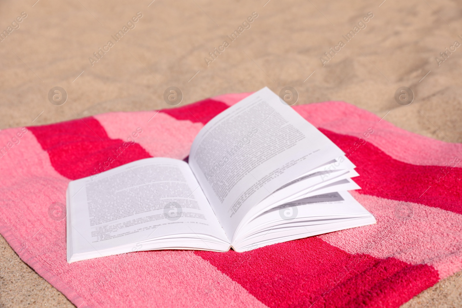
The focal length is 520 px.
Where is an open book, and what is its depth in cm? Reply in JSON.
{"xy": [221, 189], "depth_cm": 47.1}
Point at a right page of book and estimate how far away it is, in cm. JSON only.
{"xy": [254, 154], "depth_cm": 47.9}
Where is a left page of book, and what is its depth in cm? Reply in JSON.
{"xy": [141, 211], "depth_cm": 45.9}
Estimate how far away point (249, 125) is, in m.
0.519
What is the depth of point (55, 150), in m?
0.605
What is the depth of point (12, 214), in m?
0.497
